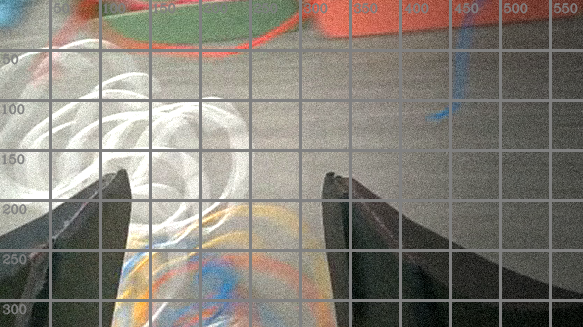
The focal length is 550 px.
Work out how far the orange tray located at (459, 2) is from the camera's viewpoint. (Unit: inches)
13.5 inches
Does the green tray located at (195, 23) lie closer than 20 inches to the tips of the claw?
yep
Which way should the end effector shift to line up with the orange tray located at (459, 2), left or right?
right
